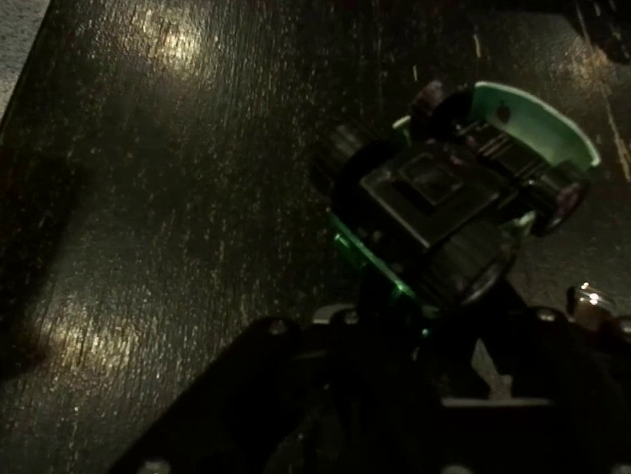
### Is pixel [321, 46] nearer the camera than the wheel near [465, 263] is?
No.

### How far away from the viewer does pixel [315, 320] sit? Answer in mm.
Pixel [315, 320] sits about 134 millimeters away.

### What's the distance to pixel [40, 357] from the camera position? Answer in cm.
Pixel [40, 357] sits about 16 centimeters away.

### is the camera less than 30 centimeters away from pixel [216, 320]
Yes.

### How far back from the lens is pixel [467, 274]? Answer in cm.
11 centimeters, roughly.

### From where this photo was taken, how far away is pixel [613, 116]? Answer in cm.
I'd say 22 centimeters.

